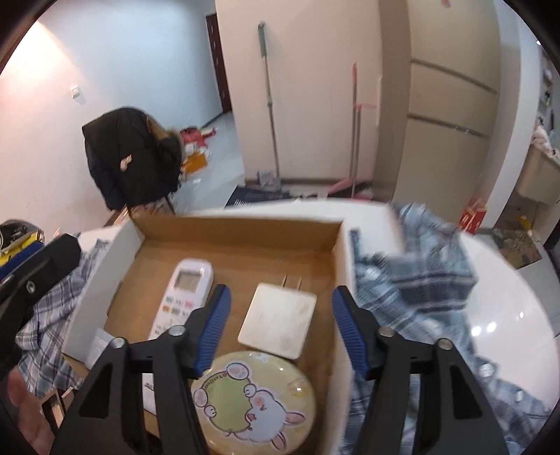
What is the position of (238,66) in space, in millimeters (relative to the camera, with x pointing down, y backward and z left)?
(-1025, -1009, 250)

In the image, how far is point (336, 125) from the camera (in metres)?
1.199

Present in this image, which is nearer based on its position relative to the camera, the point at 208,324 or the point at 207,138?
the point at 208,324

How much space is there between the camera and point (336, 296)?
10.7 centimetres

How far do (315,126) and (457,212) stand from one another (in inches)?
40.66

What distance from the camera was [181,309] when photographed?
158 mm

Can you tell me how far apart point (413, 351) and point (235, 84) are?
4.826ft

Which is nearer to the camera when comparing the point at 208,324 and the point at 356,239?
the point at 208,324

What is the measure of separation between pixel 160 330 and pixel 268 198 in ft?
4.523

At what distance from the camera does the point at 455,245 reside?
16.7 cm

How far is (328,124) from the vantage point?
120.5 centimetres

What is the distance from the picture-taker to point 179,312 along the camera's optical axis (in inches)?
6.19

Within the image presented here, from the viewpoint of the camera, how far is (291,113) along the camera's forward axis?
119.4 centimetres

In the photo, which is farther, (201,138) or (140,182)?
(201,138)

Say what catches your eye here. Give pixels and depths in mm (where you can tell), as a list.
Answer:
- round tin [254,403]: 85 mm
- white remote [182,293]: 169 mm
- cardboard box [242,231]: 197 mm
- white charger [279,320]: 142 mm
- white table [508,314]

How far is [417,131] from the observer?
716 mm

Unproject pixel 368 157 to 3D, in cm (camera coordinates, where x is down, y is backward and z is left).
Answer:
(-52.1, -131.2, -60.4)

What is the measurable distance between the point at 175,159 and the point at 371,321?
52.81 inches
